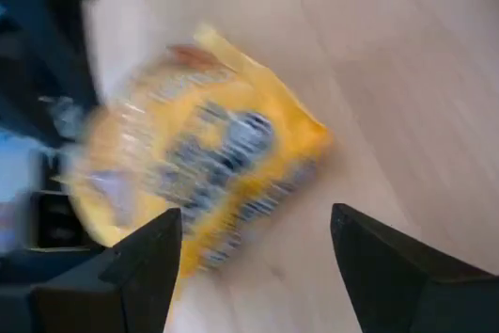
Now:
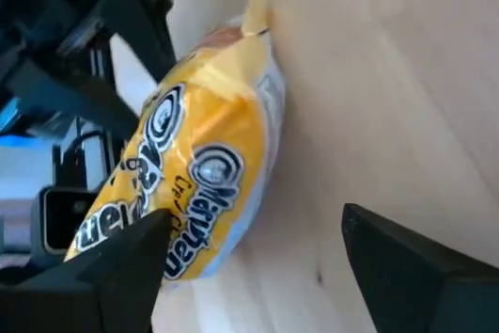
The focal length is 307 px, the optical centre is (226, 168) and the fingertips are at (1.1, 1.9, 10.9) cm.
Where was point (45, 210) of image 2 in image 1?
[37, 212]
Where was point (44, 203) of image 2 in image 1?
[36, 205]
